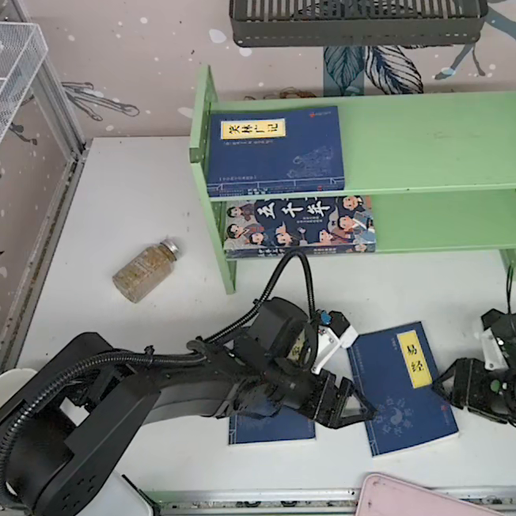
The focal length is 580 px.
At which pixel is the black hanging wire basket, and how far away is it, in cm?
(275, 3), 95.3 cm
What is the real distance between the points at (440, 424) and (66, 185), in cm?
88.5
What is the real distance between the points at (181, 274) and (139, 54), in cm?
42.8
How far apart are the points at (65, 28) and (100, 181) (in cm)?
30.5
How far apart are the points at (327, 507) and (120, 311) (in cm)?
45.6
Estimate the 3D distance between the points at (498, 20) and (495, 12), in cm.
2.0
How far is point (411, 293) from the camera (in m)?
0.991
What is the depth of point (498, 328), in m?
0.729
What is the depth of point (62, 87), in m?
1.164
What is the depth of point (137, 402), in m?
0.465
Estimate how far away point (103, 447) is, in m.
0.446
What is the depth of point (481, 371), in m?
0.785
